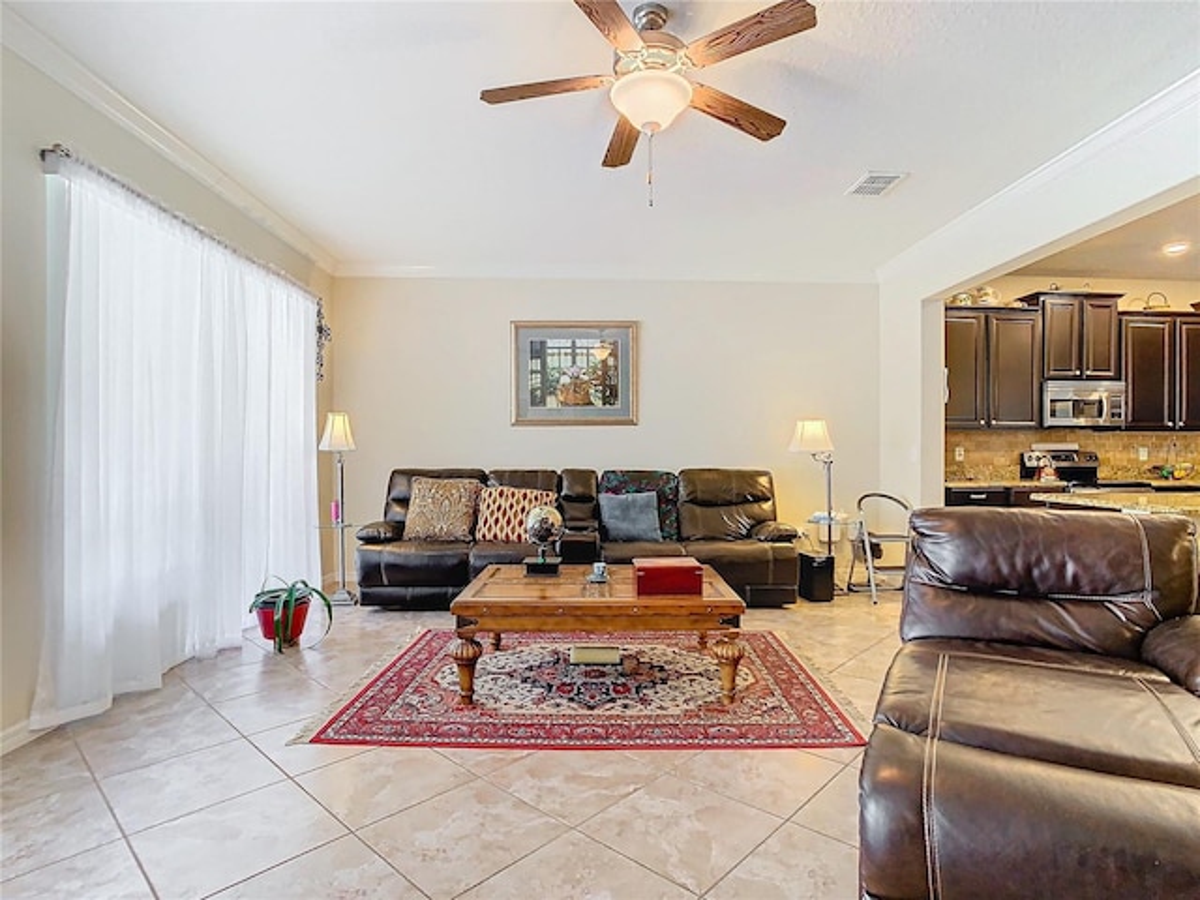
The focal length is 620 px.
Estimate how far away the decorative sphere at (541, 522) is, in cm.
314.5
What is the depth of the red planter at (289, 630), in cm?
349.0
